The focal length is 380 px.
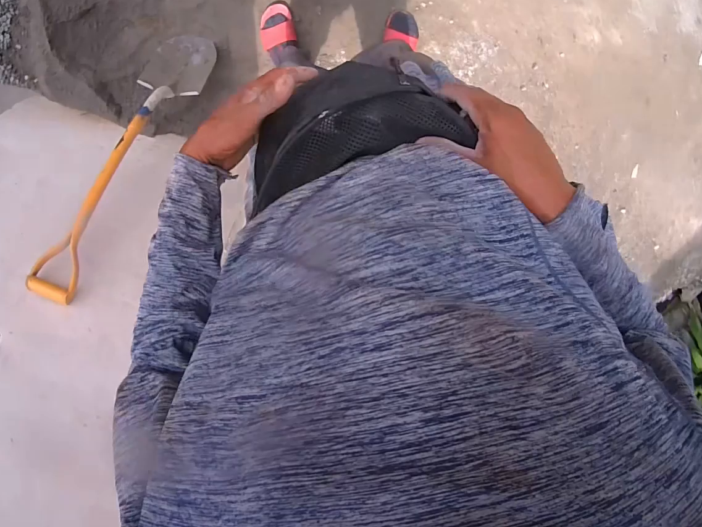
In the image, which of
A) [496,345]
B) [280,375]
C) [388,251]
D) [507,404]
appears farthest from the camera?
[388,251]

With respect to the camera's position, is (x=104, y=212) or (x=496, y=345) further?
(x=104, y=212)

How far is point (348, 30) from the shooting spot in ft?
3.631

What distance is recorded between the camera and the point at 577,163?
1.414 meters

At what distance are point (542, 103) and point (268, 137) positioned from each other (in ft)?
4.126

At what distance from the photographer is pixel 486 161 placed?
1.001ft

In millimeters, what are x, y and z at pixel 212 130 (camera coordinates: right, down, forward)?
(-133, -127, 333)

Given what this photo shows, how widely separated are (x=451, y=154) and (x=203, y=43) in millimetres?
1178

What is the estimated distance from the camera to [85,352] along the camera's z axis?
54.0 cm

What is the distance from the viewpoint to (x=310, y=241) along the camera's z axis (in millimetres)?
332

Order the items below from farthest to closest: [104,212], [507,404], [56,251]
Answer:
[104,212] → [56,251] → [507,404]

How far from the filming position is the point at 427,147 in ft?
1.004

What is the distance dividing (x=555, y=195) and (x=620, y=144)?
59.47 inches

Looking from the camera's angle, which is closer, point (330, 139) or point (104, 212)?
point (330, 139)

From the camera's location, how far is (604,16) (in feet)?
3.097

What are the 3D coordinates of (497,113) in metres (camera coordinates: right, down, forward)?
(0.129, -0.126, 0.294)

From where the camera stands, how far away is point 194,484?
0.663 feet

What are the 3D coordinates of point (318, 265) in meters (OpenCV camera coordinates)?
(-0.027, 0.002, 0.312)

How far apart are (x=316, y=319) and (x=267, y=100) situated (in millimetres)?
202

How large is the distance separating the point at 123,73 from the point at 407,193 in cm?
138.1

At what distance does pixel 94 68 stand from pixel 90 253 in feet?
2.670

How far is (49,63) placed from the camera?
3.253 ft

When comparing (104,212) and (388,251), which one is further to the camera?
(104,212)
